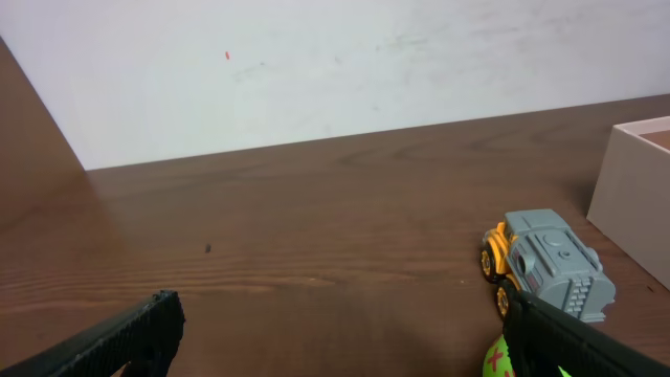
> Please report the left/right offset of the grey-and-yellow toy truck from the gripper. Round it.
right 14 centimeters
> Still short of the grey-and-yellow toy truck after the jaws advance 6 centimeters straight ahead? Answer yes or no.
yes
